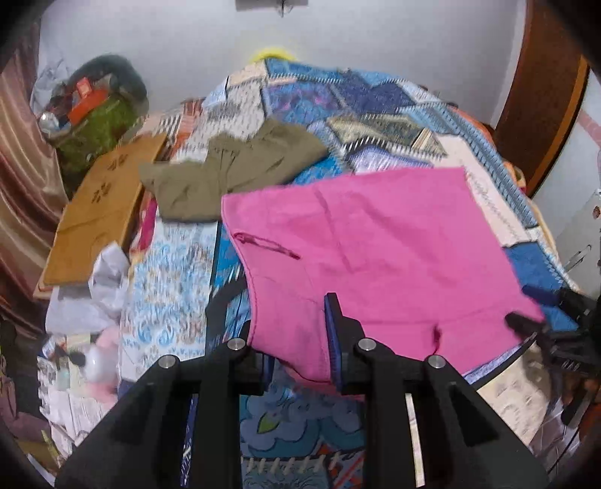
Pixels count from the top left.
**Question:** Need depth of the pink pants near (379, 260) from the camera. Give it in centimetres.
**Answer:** 16.6 centimeters from the camera.

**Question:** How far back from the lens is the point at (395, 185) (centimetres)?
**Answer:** It's about 23.1 centimeters away.

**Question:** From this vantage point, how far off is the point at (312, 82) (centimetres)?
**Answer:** The camera is 56.3 centimeters from the point at (312, 82).

